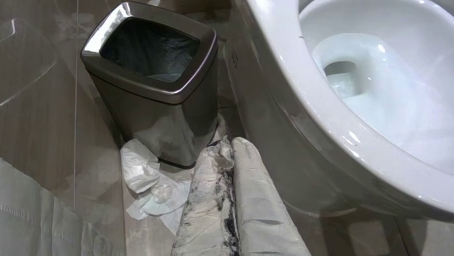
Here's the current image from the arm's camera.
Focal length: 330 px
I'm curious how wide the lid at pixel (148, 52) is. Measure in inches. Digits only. 9.2
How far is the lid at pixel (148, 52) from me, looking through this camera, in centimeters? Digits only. 70.1
